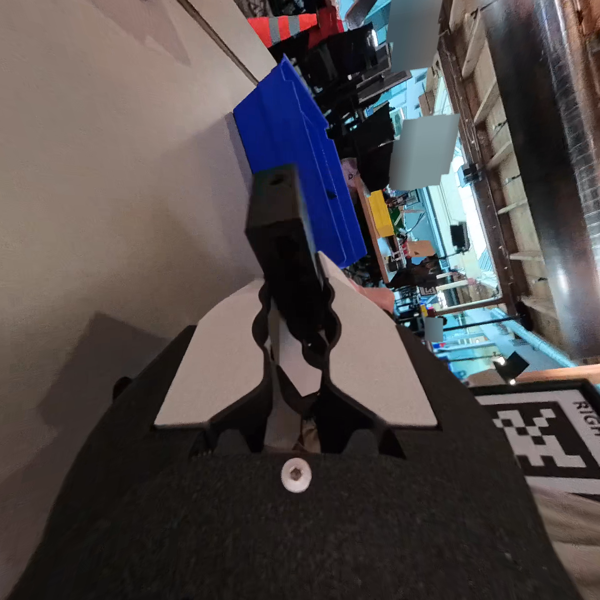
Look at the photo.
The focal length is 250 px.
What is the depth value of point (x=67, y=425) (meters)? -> 0.13m
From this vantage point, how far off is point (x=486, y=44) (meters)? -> 4.63m
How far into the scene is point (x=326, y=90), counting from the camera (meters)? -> 2.67m
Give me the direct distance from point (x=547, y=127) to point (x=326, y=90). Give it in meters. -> 2.73m
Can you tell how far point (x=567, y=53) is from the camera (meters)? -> 2.54m
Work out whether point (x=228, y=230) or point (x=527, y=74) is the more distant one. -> point (x=527, y=74)
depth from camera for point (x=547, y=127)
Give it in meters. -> 3.03m
